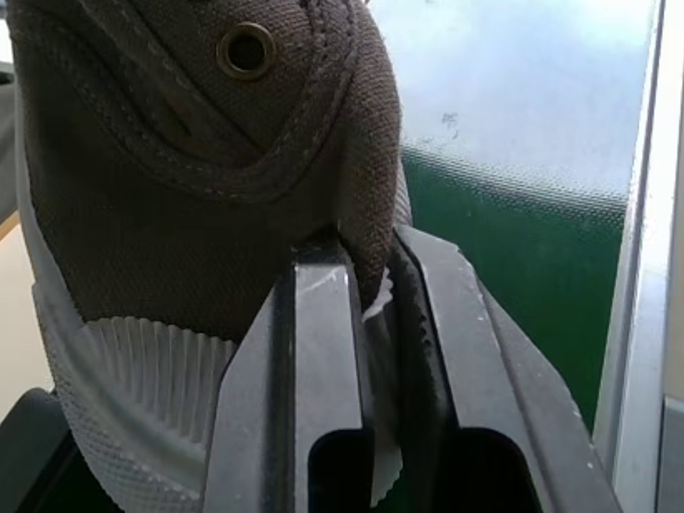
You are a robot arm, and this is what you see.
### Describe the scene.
A gripper's two grey fingers are closed around the toe area of a brown canvas shoe with a pale rubber sole. Behind it is a shiny green surface reflecting bright light, with a silvery metal edge on the right.

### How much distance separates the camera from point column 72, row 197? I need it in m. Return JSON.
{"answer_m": 0.106}

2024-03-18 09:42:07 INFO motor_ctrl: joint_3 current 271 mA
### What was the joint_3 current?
271 mA

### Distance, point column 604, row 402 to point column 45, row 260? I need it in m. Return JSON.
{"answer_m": 0.098}

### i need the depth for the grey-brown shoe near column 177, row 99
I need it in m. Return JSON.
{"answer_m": 0.092}

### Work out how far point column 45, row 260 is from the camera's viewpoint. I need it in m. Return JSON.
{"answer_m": 0.111}

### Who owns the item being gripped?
The photo can't show who owns it.

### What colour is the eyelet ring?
Brassy gold

